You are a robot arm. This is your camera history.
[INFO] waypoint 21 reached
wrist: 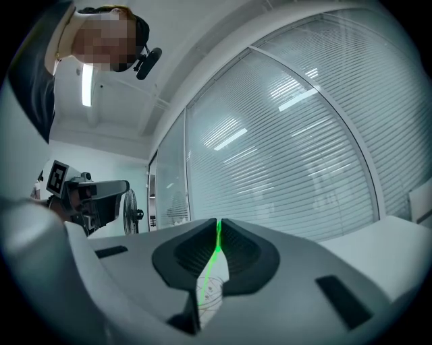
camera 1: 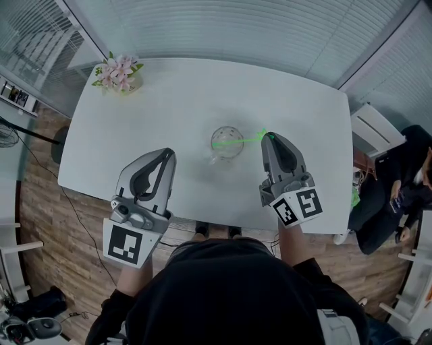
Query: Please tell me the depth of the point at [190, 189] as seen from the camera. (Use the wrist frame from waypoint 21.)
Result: 85.4 cm
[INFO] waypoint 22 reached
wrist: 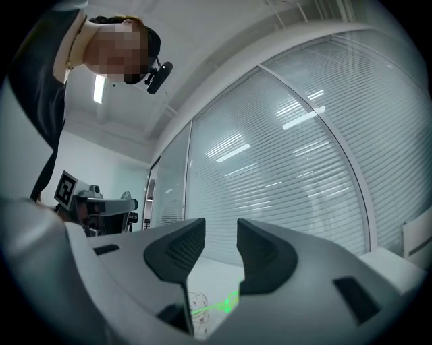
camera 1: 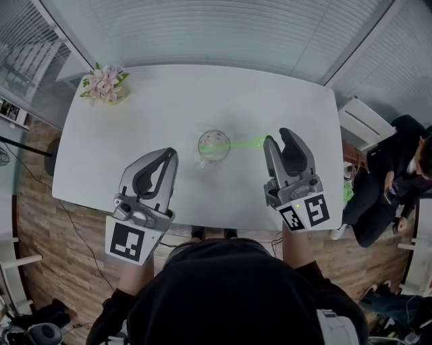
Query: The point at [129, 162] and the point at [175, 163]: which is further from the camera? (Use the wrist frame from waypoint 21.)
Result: the point at [129, 162]
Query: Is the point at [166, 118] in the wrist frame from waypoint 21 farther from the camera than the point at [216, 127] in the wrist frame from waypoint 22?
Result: yes
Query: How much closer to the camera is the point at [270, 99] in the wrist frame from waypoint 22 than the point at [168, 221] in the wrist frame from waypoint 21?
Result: 49.5 cm
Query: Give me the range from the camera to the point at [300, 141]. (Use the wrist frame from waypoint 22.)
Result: 40.1 cm
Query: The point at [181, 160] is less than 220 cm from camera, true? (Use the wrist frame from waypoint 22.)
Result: yes
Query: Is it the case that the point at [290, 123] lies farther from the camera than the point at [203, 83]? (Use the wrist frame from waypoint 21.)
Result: no
